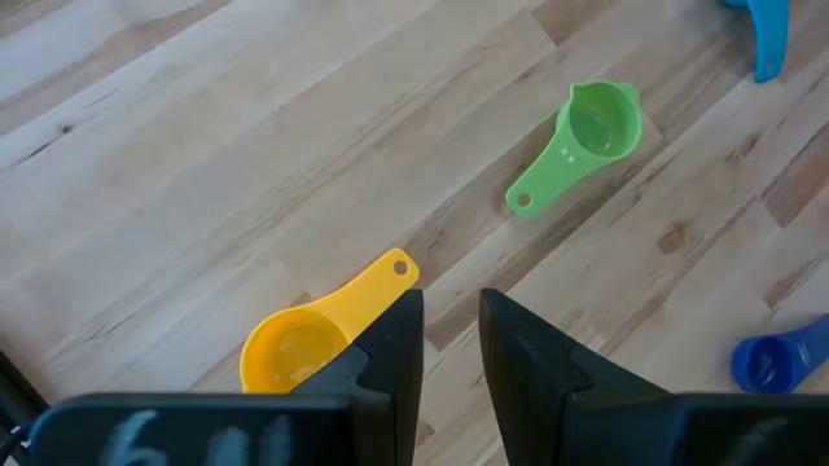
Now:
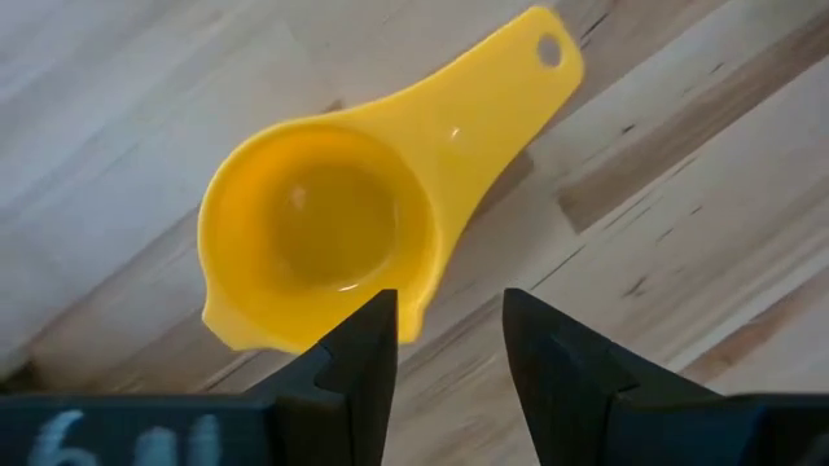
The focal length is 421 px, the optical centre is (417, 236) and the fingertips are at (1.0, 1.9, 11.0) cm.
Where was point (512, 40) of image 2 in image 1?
[382, 265]
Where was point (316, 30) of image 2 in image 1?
[294, 261]
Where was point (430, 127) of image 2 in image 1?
[345, 307]
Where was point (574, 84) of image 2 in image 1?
[414, 281]
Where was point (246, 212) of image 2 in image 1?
[262, 352]
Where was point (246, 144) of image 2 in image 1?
[263, 322]
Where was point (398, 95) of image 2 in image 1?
[330, 295]
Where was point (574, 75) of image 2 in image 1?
[414, 276]
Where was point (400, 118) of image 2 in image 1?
[333, 304]
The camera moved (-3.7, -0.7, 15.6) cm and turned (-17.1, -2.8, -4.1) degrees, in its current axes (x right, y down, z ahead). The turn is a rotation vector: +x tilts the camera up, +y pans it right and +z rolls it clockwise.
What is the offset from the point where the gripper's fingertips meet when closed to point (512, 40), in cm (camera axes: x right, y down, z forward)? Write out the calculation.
In image 1: (382, 265)
Lens distortion: small
With the camera's turn undone = (382, 265) rotated by (17.1, 2.8, 4.1) degrees = (405, 136)
Parallax in x = 405 − 512 = -107 px
Pixels from centre = 405 − 417 = -12 px
Depth = (focal length × move right − pixels from centre × move ahead) ÷ parallax = (421 × (-3.7) − (-12) × 15.6) ÷ (-107) = (-1557.7 − (-187.2)) ÷ (-107) = -1370.5 ÷ (-107) = 12.8 cm
Right of the camera = (x − centre x) × depth ÷ focal length = (512 − 417) × 12.8 ÷ 421 = 2.9 cm
Down from the camera = (y − centre y) × depth ÷ focal length = (40 − 236) × 12.8 ÷ 421 = -6.0 cm
From the fingertips = (right, down, depth) − fingertips = (2.9, -6.0, 12.8) − (1.0, 1.9, 11.0) = (1.9, -7.9, 1.8) cm
If I closed now, would that point be between the fingertips? no
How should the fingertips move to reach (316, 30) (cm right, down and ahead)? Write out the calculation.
In image 1: (294, 261)
Lens distortion: small
With the camera's turn undone = (294, 261) rotated by (17.1, 2.8, 4.1) degrees = (316, 126)
Parallax in y = 126 − 30 = 96 px
Pixels from centre = 126 − 236 = -110 px
Depth = (focal length × move down − pixels from centre × move ahead) ÷ parallax = (421 × (-0.7) − (-110) × 15.6) ÷ 96 = (-294.7 − (-1716)) ÷ 96 = 1421.3 ÷ 96 = 14.8 cm
Right of the camera = (x − centre x) × depth ÷ focal length = (316 − 417) × 14.8 ÷ 421 = -3.6 cm
Down from the camera = (y − centre y) × depth ÷ focal length = (30 − 236) × 14.8 ÷ 421 = -7.2 cm
From the fingertips = (right, down, depth) − fingertips = (-3.6, -7.2, 14.8) − (1.0, 1.9, 11.0) = (-4.6, -9.1, 3.8) cm
If I closed now, would that point be between the fingertips? no
